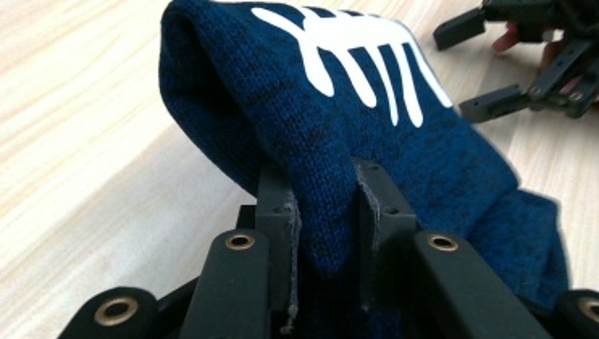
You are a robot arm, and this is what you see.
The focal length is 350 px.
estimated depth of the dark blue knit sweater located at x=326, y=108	3.9 inches
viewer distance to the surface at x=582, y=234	9.6 inches
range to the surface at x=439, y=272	2.5 inches
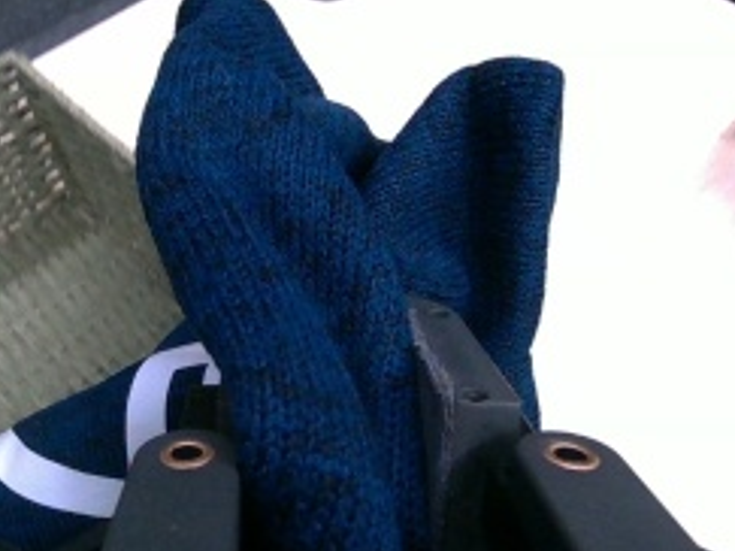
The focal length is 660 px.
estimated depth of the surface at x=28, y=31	57.1 inches
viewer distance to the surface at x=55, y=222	15.7 inches
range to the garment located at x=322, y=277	3.7 inches
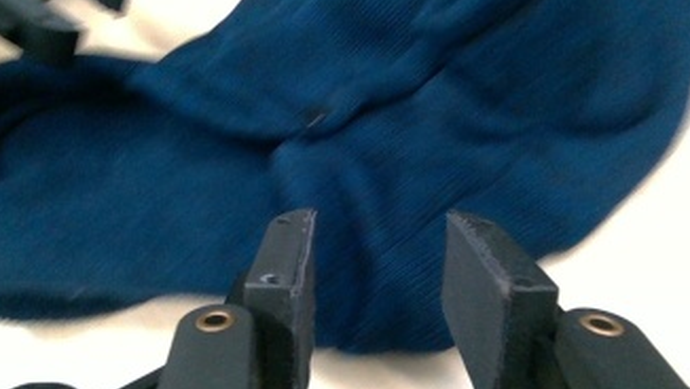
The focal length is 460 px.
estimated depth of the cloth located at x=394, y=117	7.6 inches
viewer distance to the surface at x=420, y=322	5.4 inches
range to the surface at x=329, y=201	6.6 inches
